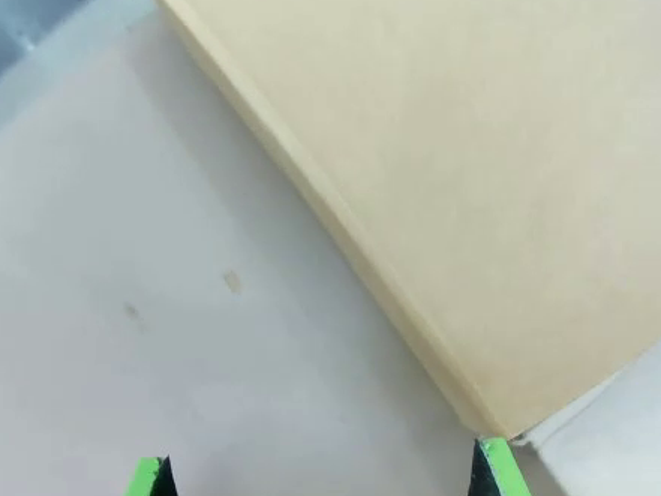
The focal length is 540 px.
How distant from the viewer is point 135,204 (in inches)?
11.54

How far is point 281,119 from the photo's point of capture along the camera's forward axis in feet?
0.58

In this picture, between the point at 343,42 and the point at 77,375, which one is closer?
the point at 343,42

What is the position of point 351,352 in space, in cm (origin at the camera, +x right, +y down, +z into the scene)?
(1.1, 5.1, 26.2)

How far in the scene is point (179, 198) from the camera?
0.954ft

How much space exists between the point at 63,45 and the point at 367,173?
5.434 ft

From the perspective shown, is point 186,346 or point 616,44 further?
point 186,346

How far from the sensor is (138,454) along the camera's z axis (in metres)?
0.26

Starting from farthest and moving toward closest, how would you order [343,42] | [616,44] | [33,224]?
[33,224]
[343,42]
[616,44]

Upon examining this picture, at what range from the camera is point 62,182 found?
30.3 cm

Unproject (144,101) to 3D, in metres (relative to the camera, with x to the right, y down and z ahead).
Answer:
(-0.110, -0.091, 0.309)

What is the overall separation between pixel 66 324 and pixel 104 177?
8.9 centimetres

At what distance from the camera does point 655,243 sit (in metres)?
0.13

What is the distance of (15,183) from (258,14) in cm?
21.9

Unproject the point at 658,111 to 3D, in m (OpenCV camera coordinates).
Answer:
(0.094, -0.040, 0.133)

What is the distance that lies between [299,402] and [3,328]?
186 mm

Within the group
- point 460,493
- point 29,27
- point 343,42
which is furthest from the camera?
point 29,27

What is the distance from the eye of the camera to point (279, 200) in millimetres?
284

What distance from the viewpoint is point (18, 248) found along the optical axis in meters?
0.30

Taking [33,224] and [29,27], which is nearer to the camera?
[33,224]

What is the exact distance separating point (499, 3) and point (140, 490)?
6.66 inches

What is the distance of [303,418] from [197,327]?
7.2 centimetres

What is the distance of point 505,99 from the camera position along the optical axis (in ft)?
0.49
